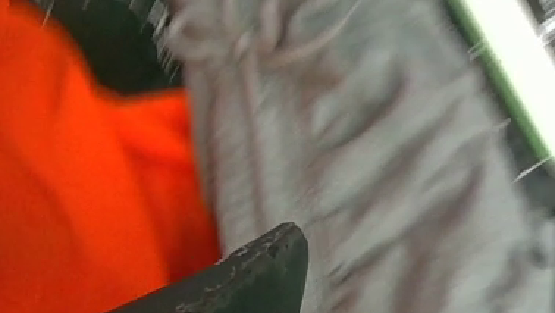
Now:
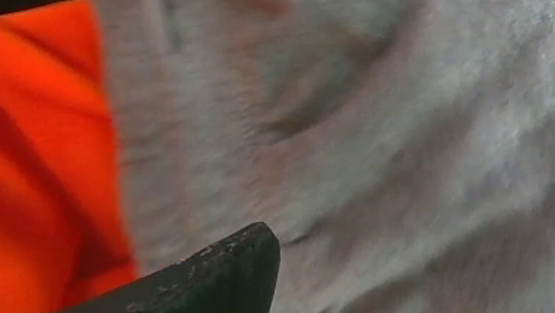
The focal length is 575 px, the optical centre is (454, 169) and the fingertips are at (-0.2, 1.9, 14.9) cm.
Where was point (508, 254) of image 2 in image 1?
[448, 216]
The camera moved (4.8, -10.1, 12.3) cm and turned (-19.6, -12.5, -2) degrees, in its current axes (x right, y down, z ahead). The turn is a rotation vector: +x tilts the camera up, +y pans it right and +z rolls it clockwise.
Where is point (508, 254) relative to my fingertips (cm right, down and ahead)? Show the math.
Same point in image 1: (448, 216)
Lens distortion: small
Corrected for the turn = (448, 216) rotated by (19.6, 12.5, 2) degrees = (580, 16)
Shift in y = 16 - 254 = -238 px
Pixels from centre = 16 - 169 = -153 px
Depth = (focal length * move down - pixels from centre * move ahead) / shift = (575 * (-10.1) - (-153) * 12.3) / (-238) = (-5807.5 - (-1881.9)) / (-238) = -3925.6 / (-238) = 16.5 cm
Right of the camera = (x - centre x) * depth / focal length = (508 - 454) * 16.5 / 575 = 1.5 cm
Down from the camera = (y - centre y) * depth / focal length = (254 - 169) * 16.5 / 575 = 2.4 cm
Offset = (right, down, depth) - fingertips = (1.5, 2.4, 16.5) - (-0.2, 1.9, 14.9) = (1.7, 0.5, 1.6) cm
Between the fingers? maybe
